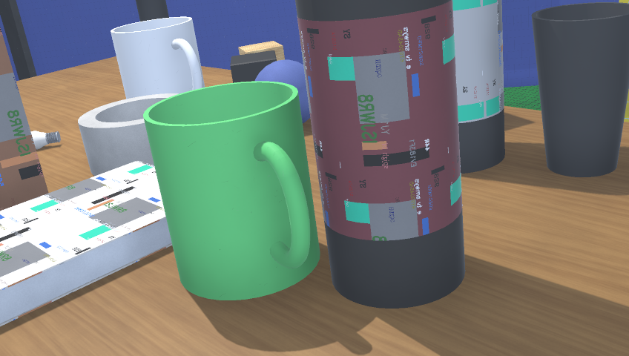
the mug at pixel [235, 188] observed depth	35 cm
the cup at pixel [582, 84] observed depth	45 cm
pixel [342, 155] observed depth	33 cm
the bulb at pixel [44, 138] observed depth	71 cm
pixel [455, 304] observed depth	35 cm
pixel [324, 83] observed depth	32 cm
